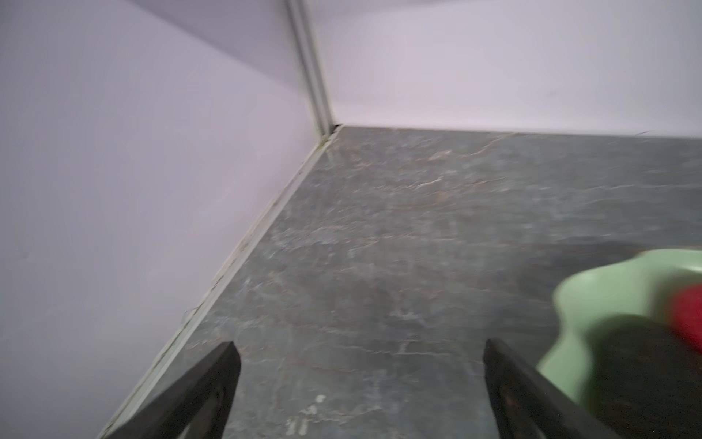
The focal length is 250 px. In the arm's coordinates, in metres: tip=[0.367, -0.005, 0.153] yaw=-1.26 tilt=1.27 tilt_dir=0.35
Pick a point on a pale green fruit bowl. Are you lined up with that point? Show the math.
Pale green fruit bowl: pixel (630, 287)
Going straight down, the gripper lands at: (379, 424)
Error right in the picture ≈ 0.179 m
Error up in the picture ≈ 0.054 m
Picture right, in the arm's axes = (cos(yaw), sin(yaw)) = (cos(-1.26), sin(-1.26)) = (0.306, -0.952)
Picture up, in the arm's axes = (-sin(yaw), cos(yaw)) = (0.952, 0.306)
Move = error right × picture right + error up × picture up = 0.179 × (0.306, -0.952) + 0.054 × (0.952, 0.306) = (0.106, -0.154) m
New position = tip + move = (0.367, -0.005) + (0.106, -0.154) = (0.473, -0.159) m
Distance to move = √(0.106² + (-0.154)²) = 0.187 m
Lined up (within 0.02 m)? 0.187 ≥ 0.02, so no
